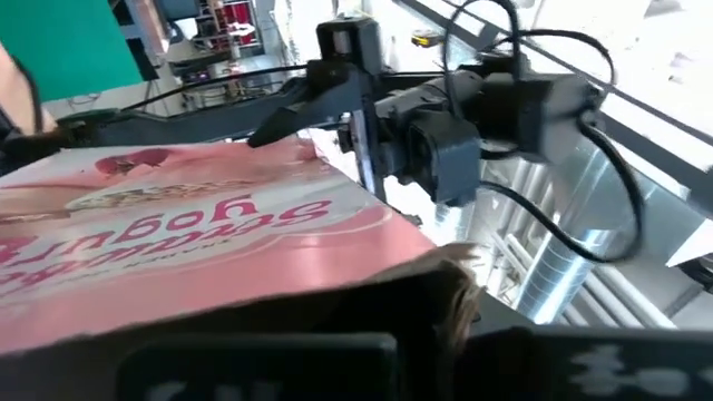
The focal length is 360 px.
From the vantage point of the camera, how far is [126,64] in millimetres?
1452

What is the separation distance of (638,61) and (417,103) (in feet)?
7.40

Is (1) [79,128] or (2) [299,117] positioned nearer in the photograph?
(2) [299,117]

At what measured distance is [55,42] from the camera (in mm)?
1310

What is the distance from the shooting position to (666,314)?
2.42 metres

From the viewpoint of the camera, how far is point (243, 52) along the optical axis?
16.409ft

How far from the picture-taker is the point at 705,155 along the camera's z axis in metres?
1.61

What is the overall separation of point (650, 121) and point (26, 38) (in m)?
2.71

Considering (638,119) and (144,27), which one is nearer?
(144,27)

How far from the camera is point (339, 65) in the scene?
24.7cm

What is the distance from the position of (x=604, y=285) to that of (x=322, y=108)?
3296 millimetres

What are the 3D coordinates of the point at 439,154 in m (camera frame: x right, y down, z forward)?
(0.056, -0.029, 0.234)

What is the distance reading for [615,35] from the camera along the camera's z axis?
77.89 inches

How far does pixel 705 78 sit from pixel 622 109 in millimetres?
324

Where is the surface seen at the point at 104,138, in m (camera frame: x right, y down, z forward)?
(-0.271, -0.065, 0.387)

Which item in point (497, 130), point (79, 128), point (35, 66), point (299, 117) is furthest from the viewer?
point (35, 66)

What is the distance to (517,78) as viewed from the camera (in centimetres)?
26.7

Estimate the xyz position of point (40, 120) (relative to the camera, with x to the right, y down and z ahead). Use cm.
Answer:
(-44.3, -11.0, 50.3)

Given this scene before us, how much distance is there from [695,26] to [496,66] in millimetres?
2073

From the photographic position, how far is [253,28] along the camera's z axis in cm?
489.1

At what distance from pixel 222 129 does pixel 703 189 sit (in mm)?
2110

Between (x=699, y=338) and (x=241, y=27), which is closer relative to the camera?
(x=699, y=338)

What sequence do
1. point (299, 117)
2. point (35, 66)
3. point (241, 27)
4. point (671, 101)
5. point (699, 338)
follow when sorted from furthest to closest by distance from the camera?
1. point (241, 27)
2. point (671, 101)
3. point (35, 66)
4. point (299, 117)
5. point (699, 338)
